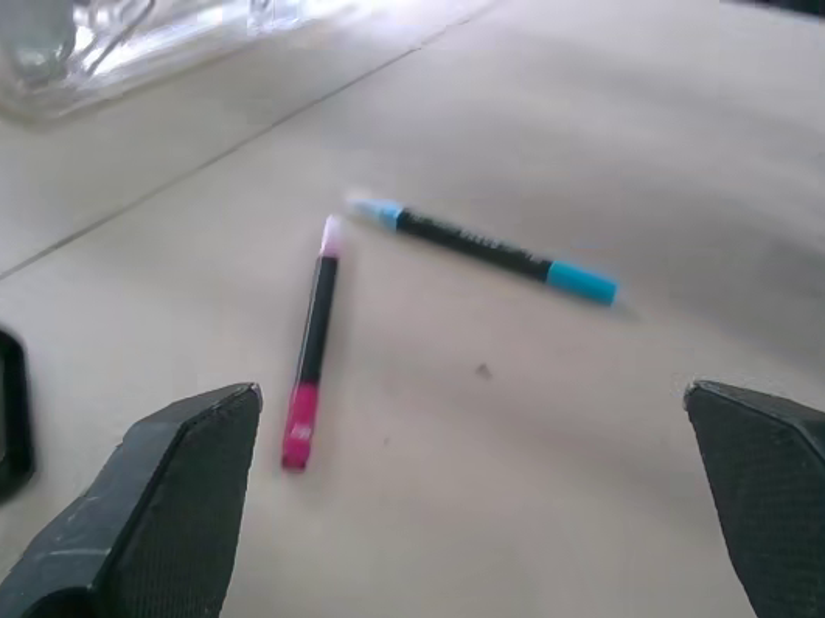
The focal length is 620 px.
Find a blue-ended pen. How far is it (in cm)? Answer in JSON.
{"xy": [564, 275], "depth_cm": 26.1}
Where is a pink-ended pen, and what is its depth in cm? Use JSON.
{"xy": [302, 415], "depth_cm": 20.2}
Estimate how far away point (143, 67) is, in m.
0.372
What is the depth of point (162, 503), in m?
0.065
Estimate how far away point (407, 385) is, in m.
0.220
